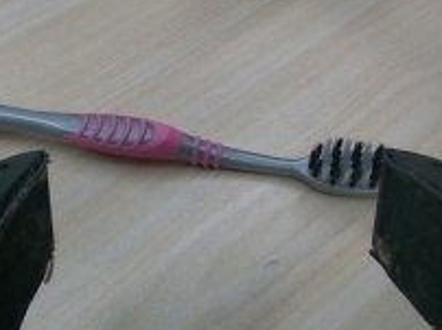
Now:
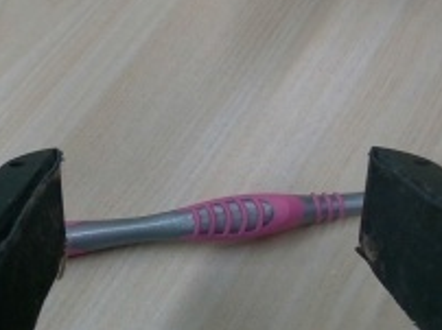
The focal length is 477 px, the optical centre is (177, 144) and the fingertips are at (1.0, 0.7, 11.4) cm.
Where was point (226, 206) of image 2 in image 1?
[115, 120]
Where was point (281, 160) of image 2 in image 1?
[185, 110]
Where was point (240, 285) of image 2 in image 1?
[103, 198]
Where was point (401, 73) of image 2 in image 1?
[320, 73]
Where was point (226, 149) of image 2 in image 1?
[141, 88]
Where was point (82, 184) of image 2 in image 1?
[0, 79]
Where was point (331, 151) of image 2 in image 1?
[232, 116]
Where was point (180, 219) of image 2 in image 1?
[71, 121]
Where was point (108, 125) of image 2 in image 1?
[47, 41]
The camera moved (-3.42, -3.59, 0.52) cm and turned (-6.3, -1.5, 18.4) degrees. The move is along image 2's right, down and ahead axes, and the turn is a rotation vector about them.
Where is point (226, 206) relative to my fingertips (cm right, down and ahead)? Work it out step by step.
Match in image 1: (115, 120)
Lens distortion: small
Corrected for the turn = (115, 120) rotated by (6.3, 1.5, -18.4) degrees = (114, 87)
Disparity in y = 87 - 206 = -119 px
Pixels from centre = 87 - 144 = -57 px
Depth = (focal length * move down - pixels from centre * move ahead) / disparity = (477 * (-3.59) - (-57) * 0.52) / (-119) = (-1712.43 - (-29.64)) / (-119) = -1682.79 / (-119) = 14.1 cm
Right of the camera = (x - centre x) * depth / focal length = (226 - 177) * 14.1 / 477 = 1.4 cm
Down from the camera = (y - centre y) * depth / focal length = (206 - 144) * 14.1 / 477 = 1.8 cm
From the fingertips = (right, down, depth) - fingertips = (1.4, 1.8, 14.1) - (1.0, 0.7, 11.4) = (0.4, 1.1, 2.7) cm
Between the fingers? no
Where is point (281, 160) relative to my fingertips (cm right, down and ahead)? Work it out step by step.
Match in image 1: (185, 110)
Lens distortion: small
Corrected for the turn = (185, 110) rotated by (6.3, 1.5, -18.4) degrees = (178, 55)
Disparity in y = 55 - 160 = -105 px
Pixels from centre = 55 - 144 = -89 px
Depth = (focal length * move down - pixels from centre * move ahead) / disparity = (477 * (-3.59) - (-89) * 0.52) / (-105) = (-1712.43 - (-46.28)) / (-105) = -1666.15 / (-105) = 15.9 cm
Right of the camera = (x - centre x) * depth / focal length = (281 - 177) * 15.9 / 477 = 3.5 cm
Down from the camera = (y - centre y) * depth / focal length = (160 - 144) * 15.9 / 477 = 0.5 cm
From the fingertips = (right, down, depth) - fingertips = (3.5, 0.5, 15.9) - (1.0, 0.7, 11.4) = (2.5, -0.2, 4.5) cm
Between the fingers? no
